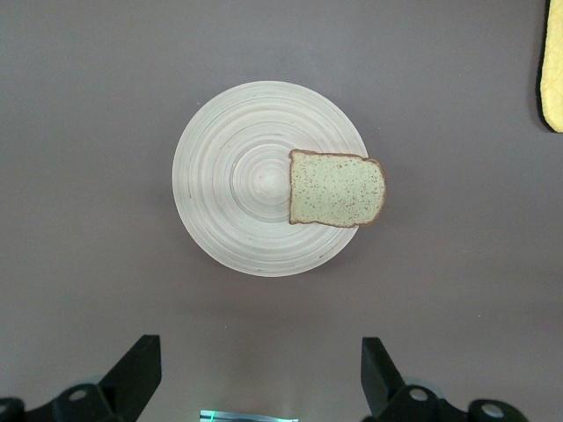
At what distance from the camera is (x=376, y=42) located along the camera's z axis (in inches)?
19.71

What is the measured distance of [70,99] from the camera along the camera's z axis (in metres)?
0.521

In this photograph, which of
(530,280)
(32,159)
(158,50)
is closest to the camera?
(158,50)

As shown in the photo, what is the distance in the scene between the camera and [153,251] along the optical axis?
0.584 metres

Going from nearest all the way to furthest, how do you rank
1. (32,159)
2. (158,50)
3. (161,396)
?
(158,50) < (32,159) < (161,396)

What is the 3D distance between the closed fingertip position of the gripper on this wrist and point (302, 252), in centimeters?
39.0

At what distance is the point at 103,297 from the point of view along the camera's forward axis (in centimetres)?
60.5

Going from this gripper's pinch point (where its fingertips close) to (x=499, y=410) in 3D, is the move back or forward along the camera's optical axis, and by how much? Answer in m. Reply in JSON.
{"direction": "back", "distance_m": 0.071}

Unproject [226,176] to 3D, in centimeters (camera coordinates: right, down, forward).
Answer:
(-9.2, -6.1, 54.1)

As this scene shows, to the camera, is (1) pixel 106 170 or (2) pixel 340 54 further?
(1) pixel 106 170

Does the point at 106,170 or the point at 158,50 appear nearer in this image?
the point at 158,50

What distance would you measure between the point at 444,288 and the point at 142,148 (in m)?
0.563

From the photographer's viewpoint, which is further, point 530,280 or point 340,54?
point 530,280

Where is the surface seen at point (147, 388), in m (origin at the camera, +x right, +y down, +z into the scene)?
(-0.056, 0.070, 0.137)

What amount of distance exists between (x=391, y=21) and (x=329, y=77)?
0.383 ft

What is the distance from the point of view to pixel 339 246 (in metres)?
0.538

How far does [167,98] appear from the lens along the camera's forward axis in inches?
20.57

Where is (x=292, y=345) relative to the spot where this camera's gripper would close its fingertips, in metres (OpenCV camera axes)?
(0.025, 0.180, 0.464)

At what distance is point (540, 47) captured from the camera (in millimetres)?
500

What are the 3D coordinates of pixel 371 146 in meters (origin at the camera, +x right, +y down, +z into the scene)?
(0.138, -0.109, 0.540)

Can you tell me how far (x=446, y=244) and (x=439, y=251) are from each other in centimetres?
1.5

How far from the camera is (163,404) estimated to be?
2.172 ft

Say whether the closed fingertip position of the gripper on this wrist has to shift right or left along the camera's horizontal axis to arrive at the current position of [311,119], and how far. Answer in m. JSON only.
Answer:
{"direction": "right", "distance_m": 0.051}

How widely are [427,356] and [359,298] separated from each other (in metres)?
0.180

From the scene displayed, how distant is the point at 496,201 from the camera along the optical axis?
55.4 cm

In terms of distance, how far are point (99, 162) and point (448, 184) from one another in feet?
1.850

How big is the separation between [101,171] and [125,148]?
57mm
